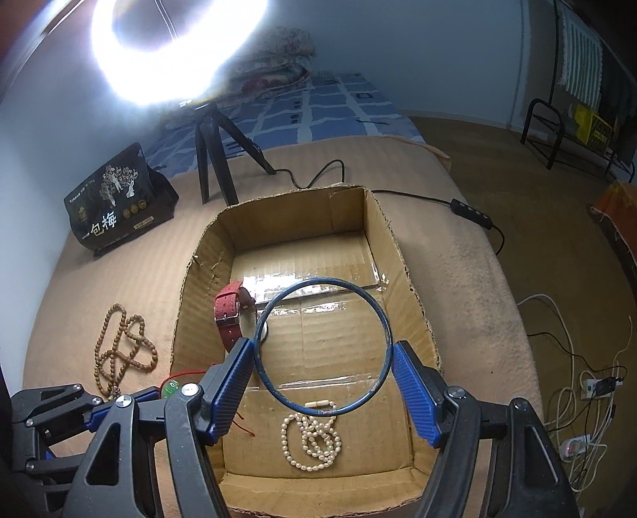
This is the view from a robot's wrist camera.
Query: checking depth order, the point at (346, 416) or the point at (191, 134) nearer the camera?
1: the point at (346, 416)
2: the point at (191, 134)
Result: 1
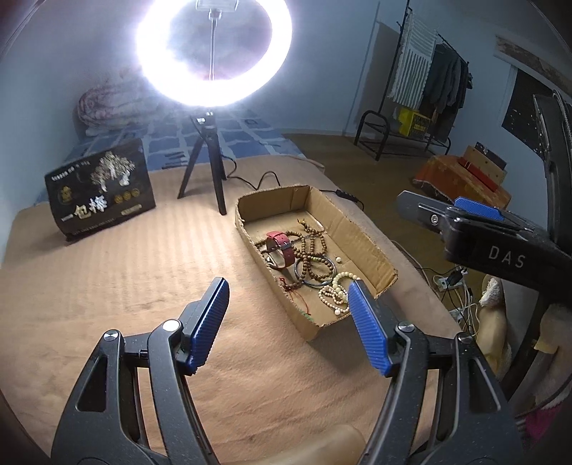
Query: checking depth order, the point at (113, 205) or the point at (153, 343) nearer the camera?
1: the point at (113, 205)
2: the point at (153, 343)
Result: 2
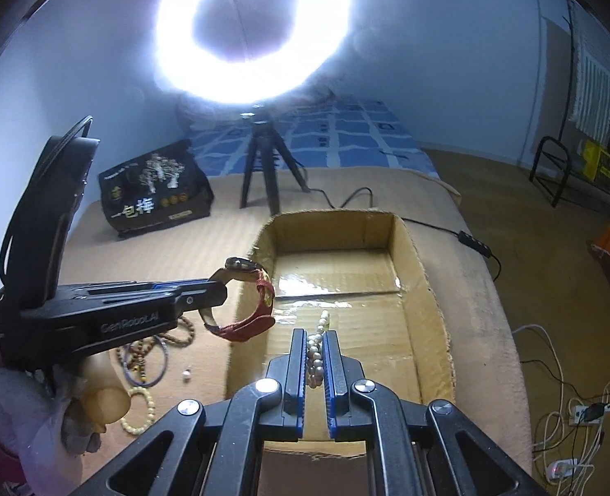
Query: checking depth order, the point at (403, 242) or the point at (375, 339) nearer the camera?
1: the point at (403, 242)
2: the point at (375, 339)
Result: 2
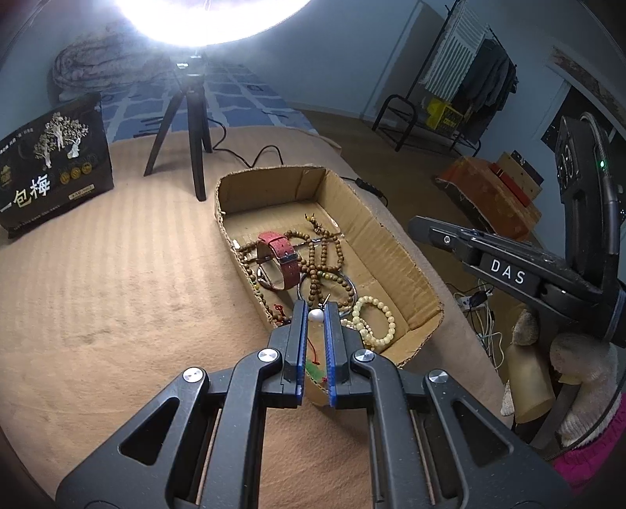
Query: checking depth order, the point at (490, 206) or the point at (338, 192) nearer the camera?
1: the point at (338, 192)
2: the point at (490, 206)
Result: 1
